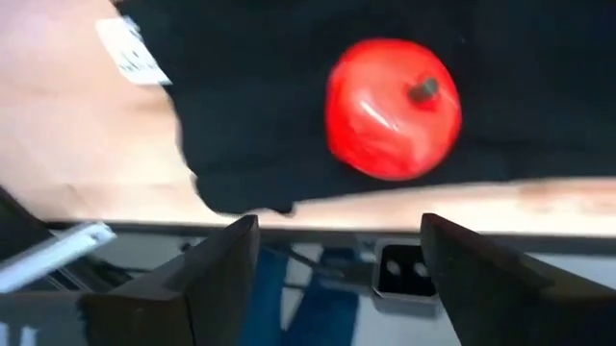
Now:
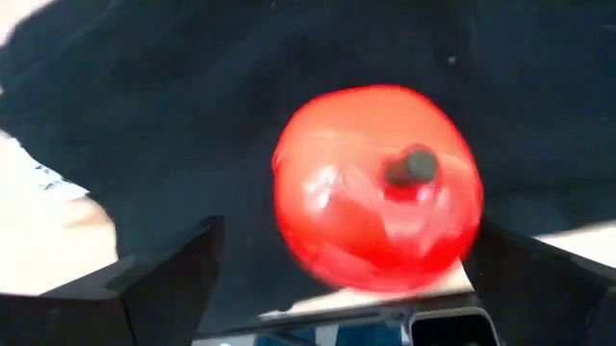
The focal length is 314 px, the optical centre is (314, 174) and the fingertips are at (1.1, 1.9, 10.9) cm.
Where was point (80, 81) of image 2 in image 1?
out of view
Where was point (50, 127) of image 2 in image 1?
[168, 15]
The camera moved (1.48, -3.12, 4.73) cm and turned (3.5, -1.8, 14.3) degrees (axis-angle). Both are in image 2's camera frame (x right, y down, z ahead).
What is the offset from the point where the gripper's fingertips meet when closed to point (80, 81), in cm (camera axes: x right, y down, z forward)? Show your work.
In image 1: out of view, so can't triangulate
Depth ≈ 10.9 cm
Right of the camera = (x - centre x) × depth / focal length = (80 - 314) × 10.9 / 314 = -8.1 cm
Down from the camera = (y - centre y) × depth / focal length = (81 - 174) × 10.9 / 314 = -3.2 cm
From the fingertips = (right, down, depth) - fingertips = (-8.1, -3.2, 10.9) - (1.1, 1.9, 10.9) = (-9.2, -5.1, 0.0) cm
Is that point where the fingertips would close? no
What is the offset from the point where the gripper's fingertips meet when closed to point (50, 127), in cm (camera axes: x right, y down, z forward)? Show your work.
In image 1: (168, 15)
Lens distortion: small
Without the rotation = (168, 15) rotated by (-3.5, 1.8, -14.3) degrees = (152, 78)
Disparity in x = 152 - 50 = 102 px
Pixels from centre = 152 - 314 = -162 px
Depth = (focal length × move right - pixels from centre × move ahead) / disparity = (314 × 1.48 - (-162) × 4.73) / 102 = (464.72 - (-766.26)) / 102 = 1230.98 / 102 = 12.1 cm
Right of the camera = (x - centre x) × depth / focal length = (50 - 314) × 12.1 / 314 = -10.2 cm
Down from the camera = (y - centre y) × depth / focal length = (127 - 174) × 12.1 / 314 = -1.8 cm
From the fingertips = (right, down, depth) - fingertips = (-10.2, -1.8, 12.1) - (1.1, 1.9, 10.9) = (-11.3, -3.7, 1.2) cm
Is that point where the fingertips would close? no
